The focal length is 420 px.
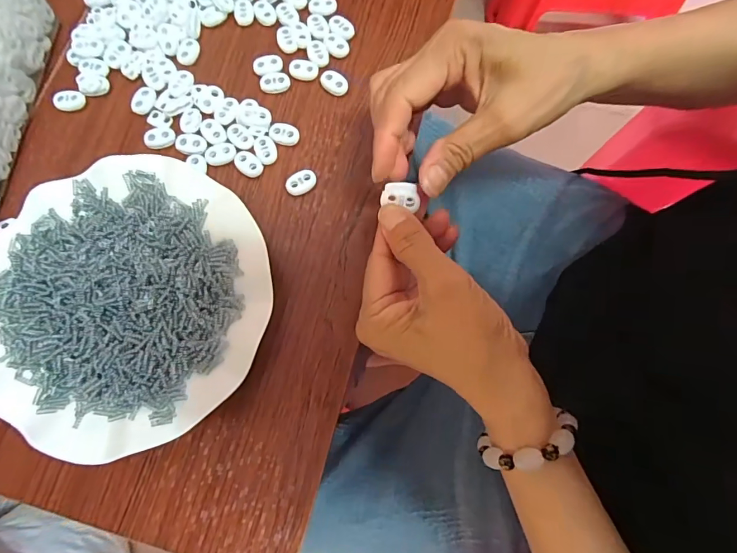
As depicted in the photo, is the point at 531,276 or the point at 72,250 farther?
the point at 531,276

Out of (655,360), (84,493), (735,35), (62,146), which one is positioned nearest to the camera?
(84,493)

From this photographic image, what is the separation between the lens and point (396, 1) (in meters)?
0.352

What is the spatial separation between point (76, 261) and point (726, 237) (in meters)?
0.515

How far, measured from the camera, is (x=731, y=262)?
14.50 inches

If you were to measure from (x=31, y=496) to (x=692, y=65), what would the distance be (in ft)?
1.626

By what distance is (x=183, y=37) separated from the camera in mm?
330

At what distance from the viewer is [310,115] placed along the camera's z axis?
32.2 cm

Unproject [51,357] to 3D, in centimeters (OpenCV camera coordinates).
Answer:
(-19.2, 4.9, 24.8)

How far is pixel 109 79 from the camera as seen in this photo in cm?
32.6

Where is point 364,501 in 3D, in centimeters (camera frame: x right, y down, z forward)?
(-0.3, 19.8, 36.6)

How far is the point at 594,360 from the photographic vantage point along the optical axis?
1.260ft

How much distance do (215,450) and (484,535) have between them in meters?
0.242

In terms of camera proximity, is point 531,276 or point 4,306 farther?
point 531,276

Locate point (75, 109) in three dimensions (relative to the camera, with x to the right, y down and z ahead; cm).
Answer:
(-22.4, -12.7, 31.9)

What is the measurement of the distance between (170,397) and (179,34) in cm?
27.5

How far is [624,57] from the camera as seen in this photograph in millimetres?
249

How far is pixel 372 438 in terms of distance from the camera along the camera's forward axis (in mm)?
390

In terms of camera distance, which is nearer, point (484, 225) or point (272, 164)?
point (272, 164)

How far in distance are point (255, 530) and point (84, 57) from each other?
36.5 centimetres

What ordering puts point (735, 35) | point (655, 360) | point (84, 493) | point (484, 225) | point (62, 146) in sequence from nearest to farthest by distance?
point (84, 493)
point (735, 35)
point (62, 146)
point (655, 360)
point (484, 225)

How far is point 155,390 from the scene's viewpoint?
9.83 inches

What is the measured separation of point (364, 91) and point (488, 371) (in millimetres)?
232
